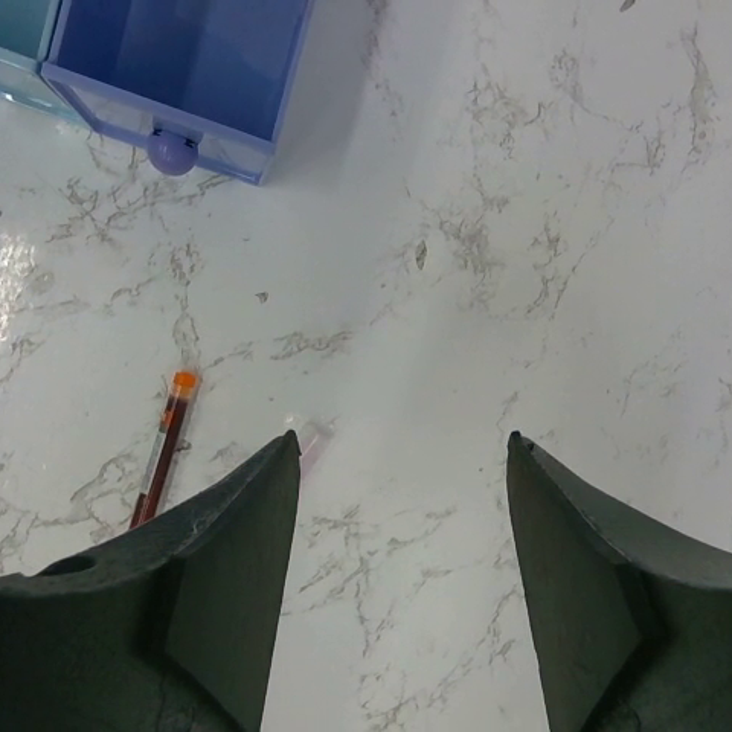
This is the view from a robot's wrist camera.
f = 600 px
aligned with the purple-blue bin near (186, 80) within 2 in? Answer yes or no.
no
how far forward along the tool axis is the purple-blue bin relative to the finger tips
A rough figure will do. Reply in plain English.
Ignoring sideways offset, the purple-blue bin is ahead of the fingertips along the approach axis by 7 in.
